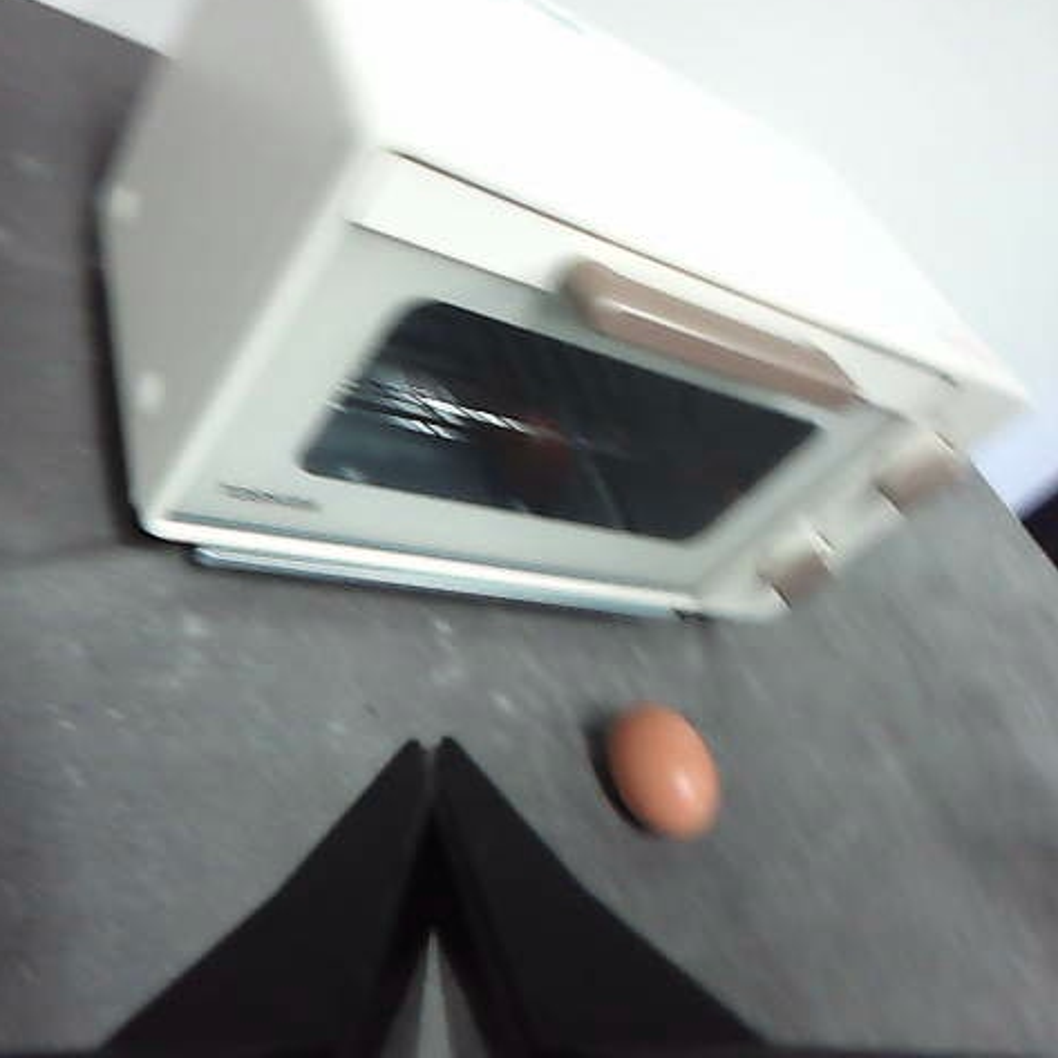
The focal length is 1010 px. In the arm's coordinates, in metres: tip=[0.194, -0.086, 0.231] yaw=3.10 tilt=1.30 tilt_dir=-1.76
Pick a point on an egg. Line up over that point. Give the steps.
Egg: pixel (665, 768)
Spot straight below the gripper: below the picture
Error right in the picture ~ 0.213 m
Error up in the picture ~ 0.205 m
Picture right, in the arm's axes = (cos(yaw), sin(yaw)) = (cos(3.10), sin(3.10)) = (-0.999, 0.042)
Picture up, in the arm's axes = (-sin(yaw), cos(yaw)) = (-0.042, -0.999)
Move = error right * picture right + error up * picture up = 0.213 * (-0.999, 0.042) + 0.205 * (-0.042, -0.999) = (-0.221, -0.196) m
Goal = tip + move = (0.194, -0.086) + (-0.221, -0.196) = (-0.027, -0.282) m
Distance to move = sqrt((-0.221)**2 + (-0.196)**2) = 0.295 m
Already lined up (within 0.02 m)? 0.295 >= 0.02, so no
